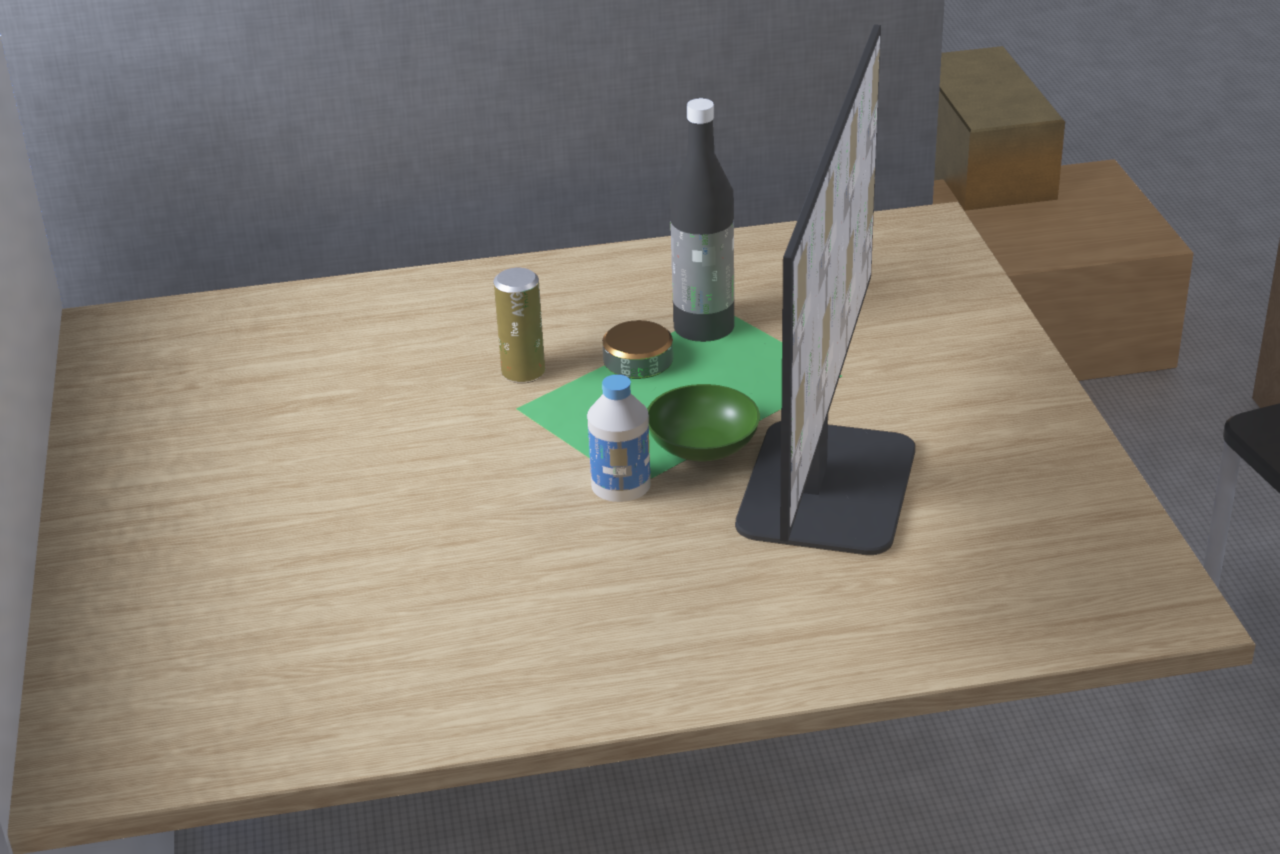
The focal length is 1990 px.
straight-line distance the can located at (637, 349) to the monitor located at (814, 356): 0.5m.
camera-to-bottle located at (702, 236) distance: 2.4m.
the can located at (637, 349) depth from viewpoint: 2.4m.
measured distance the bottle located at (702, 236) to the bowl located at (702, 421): 0.2m.
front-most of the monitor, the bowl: The monitor.
